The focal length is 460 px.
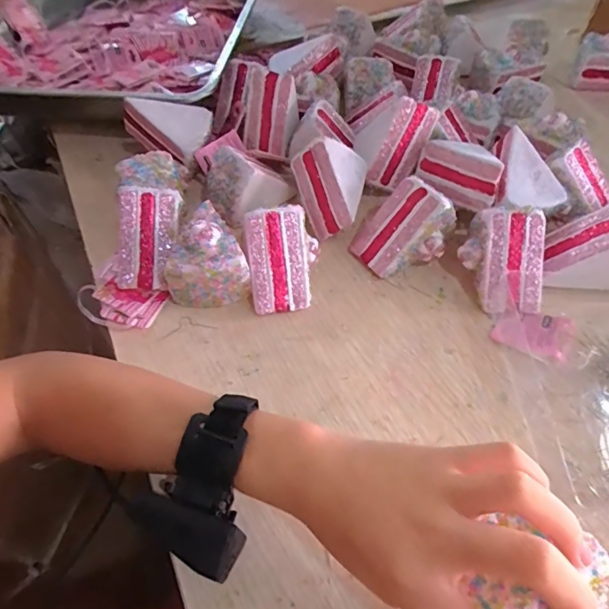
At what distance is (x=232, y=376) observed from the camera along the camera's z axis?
355 mm

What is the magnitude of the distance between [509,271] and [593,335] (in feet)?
0.273

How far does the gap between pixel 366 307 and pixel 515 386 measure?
13.3 centimetres

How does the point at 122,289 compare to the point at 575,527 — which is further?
the point at 122,289

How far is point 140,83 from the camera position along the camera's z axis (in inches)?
23.66

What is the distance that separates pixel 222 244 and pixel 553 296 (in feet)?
0.937

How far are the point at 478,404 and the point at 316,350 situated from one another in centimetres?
13.0

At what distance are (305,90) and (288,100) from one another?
0.168 feet

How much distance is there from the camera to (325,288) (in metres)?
0.409

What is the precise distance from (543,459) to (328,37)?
52.3 cm

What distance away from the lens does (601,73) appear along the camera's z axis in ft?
2.021

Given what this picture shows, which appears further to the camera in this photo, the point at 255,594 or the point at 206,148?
the point at 206,148

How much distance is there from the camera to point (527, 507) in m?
0.183

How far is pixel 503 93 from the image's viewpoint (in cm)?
53.6

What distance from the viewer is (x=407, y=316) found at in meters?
0.392

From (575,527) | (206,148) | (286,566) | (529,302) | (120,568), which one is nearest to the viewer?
(575,527)

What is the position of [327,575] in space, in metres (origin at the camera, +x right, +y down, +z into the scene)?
(0.014, 0.163, 0.275)

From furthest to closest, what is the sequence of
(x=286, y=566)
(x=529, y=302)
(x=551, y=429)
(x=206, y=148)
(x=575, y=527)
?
(x=206, y=148), (x=529, y=302), (x=551, y=429), (x=286, y=566), (x=575, y=527)

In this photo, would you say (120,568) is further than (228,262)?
Yes

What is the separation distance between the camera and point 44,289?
0.570 metres

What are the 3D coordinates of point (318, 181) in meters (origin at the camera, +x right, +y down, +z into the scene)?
(0.013, -0.117, 0.435)

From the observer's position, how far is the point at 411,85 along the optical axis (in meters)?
0.565

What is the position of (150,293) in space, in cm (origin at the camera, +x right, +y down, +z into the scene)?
(-13.3, -1.0, 39.4)
